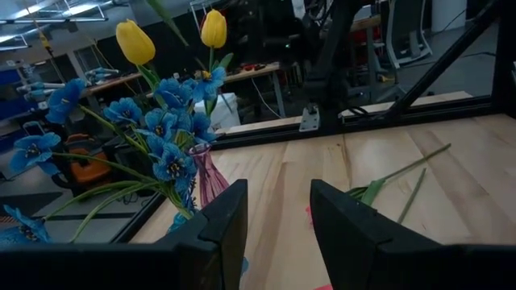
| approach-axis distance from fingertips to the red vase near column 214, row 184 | 280 mm. |
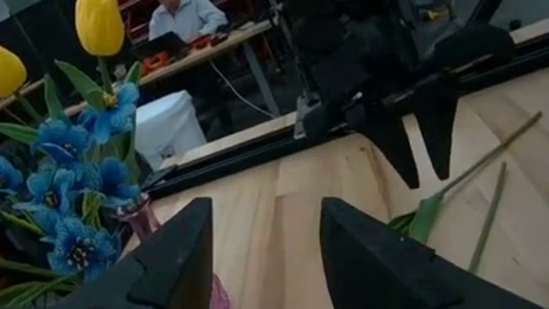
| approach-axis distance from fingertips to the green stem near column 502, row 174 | 324 mm. |
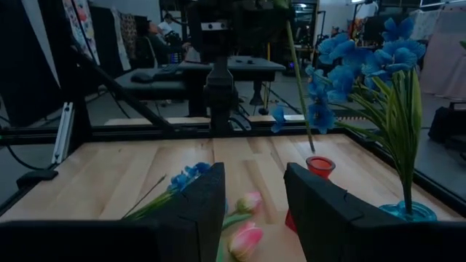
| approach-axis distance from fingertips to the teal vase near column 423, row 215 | 97 mm. |
